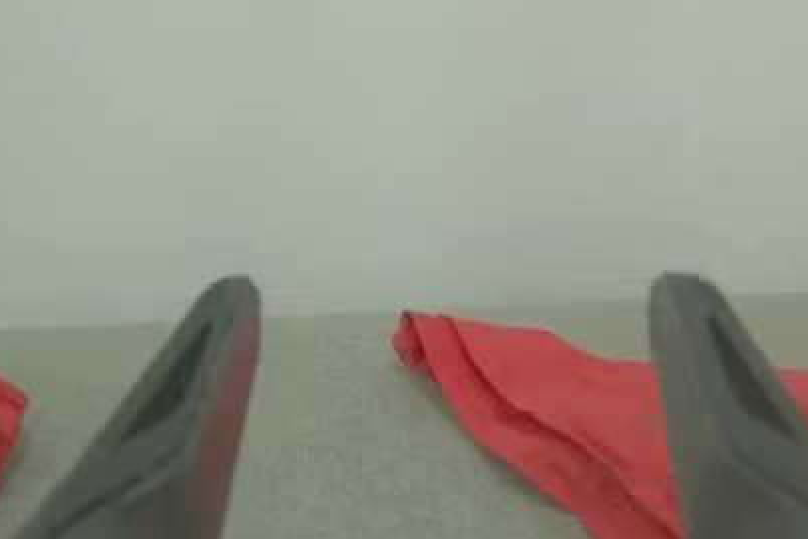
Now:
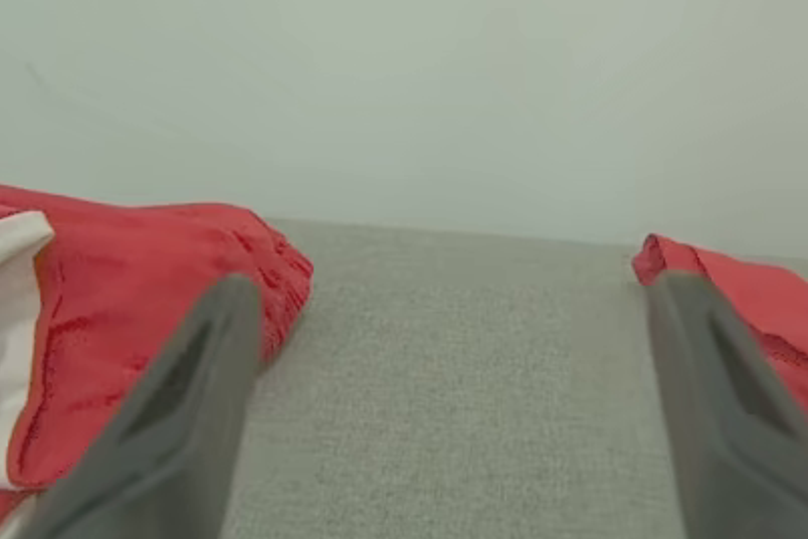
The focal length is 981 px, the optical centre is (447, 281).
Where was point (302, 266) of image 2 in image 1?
[12, 399]
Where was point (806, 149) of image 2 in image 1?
[577, 186]
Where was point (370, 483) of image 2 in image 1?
out of view
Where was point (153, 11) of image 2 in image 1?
out of view
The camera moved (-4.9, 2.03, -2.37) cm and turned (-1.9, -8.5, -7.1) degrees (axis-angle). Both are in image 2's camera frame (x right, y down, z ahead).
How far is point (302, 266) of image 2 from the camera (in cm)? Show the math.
Same point in image 1: (12, 399)
Lens distortion: small
Without the rotation = (12, 399) rotated by (1.9, 8.5, 7.1) degrees = (169, 318)
Parallax in x = 169 - 302 = -133 px
Pixels from centre = 169 - 447 = -278 px
Depth = (focal length * move right - pixels from centre * move ahead) / parallax = (981 * (-4.9) - (-278) * (-2.37)) / (-133) = (-4806.9 - 658.86) / (-133) = -5465.76 / (-133) = 41.1 cm
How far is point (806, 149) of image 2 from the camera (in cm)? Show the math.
Same point in image 1: (577, 186)
Lens distortion: small
Without the rotation = (577, 186) rotated by (1.9, 8.5, 7.1) degrees = (743, 176)
Parallax in x = 743 - 806 = -63 px
Pixels from centre = 743 - 447 = 296 px
Depth = (focal length * move right - pixels from centre * move ahead) / parallax = (981 * (-4.9) - 296 * (-2.37)) / (-63) = (-4806.9 - (-701.52)) / (-63) = -4105.38 / (-63) = 65.2 cm
